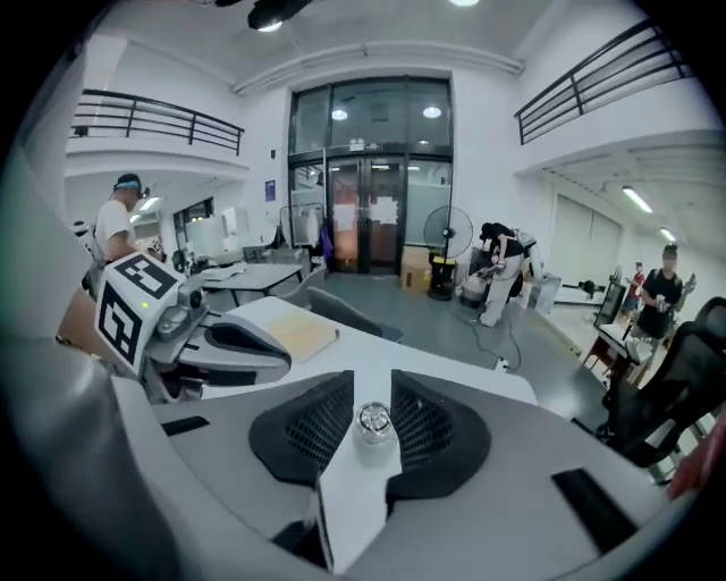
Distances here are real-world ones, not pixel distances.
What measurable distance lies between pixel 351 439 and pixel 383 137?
4398 mm

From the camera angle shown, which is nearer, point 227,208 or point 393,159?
point 393,159

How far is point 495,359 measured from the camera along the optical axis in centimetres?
152.2

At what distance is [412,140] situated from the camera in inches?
111.79

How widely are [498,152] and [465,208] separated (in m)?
1.361

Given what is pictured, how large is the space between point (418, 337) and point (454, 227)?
1.938 metres

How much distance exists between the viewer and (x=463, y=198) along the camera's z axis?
9.062 ft

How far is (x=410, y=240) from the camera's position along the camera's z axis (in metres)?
3.569

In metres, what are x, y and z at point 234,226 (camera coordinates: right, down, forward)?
(-3.550, -1.617, 3.620)

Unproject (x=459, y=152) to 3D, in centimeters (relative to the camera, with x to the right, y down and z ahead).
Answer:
(166.0, -253.6, 248.3)

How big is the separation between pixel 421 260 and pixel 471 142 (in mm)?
2525

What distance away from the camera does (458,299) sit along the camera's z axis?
2.882 metres

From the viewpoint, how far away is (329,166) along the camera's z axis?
335.9cm

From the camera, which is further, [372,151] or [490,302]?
[372,151]

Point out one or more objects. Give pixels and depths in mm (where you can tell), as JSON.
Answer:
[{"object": "board", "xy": [297, 333], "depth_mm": 532}, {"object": "cup", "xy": [374, 422]}]

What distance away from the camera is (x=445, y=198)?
3132 mm

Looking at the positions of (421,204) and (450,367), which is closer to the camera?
(450,367)

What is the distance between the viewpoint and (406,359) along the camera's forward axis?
508 millimetres
